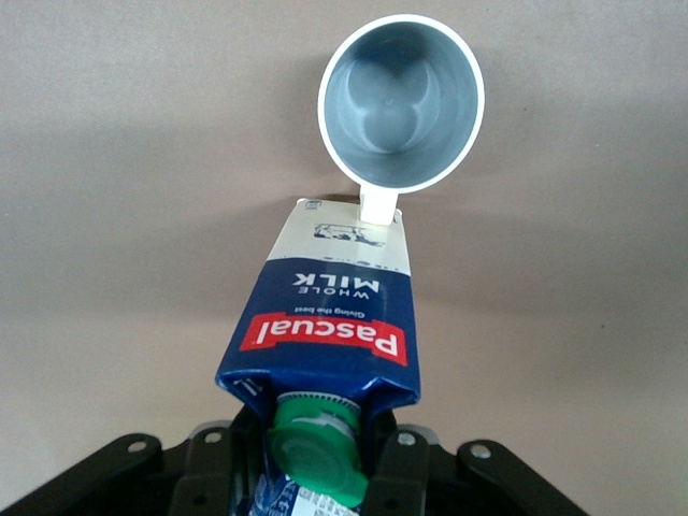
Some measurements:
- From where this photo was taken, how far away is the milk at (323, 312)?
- About 146 mm.
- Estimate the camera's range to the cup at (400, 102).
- About 286 mm.
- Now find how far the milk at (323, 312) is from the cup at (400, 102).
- About 195 mm.
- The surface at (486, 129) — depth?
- About 295 mm.
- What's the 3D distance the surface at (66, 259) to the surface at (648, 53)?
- About 461 mm.
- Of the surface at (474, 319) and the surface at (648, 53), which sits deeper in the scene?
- The surface at (474, 319).
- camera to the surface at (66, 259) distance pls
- About 346 mm.
